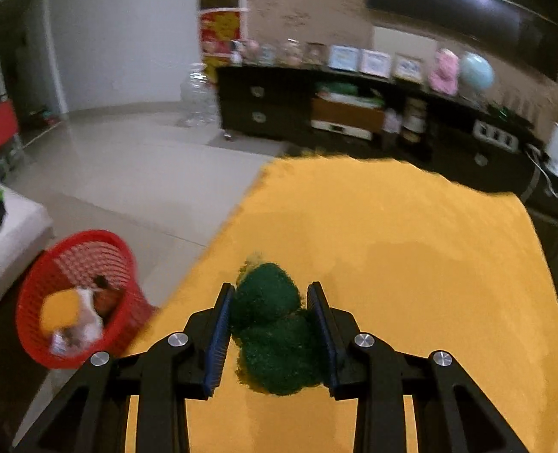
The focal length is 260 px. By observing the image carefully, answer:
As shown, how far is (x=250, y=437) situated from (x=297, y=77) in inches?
47.75

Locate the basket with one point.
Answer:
[38,305]

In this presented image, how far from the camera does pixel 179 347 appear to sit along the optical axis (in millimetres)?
69

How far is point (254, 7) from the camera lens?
1.178 m

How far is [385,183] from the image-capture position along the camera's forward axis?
41.5 cm

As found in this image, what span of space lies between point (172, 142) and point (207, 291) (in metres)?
1.401

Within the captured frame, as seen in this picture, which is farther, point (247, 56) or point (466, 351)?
point (247, 56)

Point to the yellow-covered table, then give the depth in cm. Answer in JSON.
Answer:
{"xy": [403, 254], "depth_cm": 30.3}

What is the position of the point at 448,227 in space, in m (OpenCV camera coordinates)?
(0.256, 0.002, 0.340)

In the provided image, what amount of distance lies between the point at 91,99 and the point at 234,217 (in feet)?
9.820

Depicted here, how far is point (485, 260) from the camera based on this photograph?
0.946 ft

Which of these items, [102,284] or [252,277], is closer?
[252,277]

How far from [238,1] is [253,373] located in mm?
1793

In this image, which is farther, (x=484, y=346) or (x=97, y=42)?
(x=97, y=42)

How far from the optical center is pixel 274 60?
3.656ft

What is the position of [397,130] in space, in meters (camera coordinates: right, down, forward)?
(0.626, -0.503, 1.230)

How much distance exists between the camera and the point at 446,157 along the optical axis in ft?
3.150

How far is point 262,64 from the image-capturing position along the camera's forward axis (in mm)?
1081

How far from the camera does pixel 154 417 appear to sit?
42 millimetres

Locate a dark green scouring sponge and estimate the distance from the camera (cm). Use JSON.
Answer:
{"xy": [274, 331], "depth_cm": 8.6}
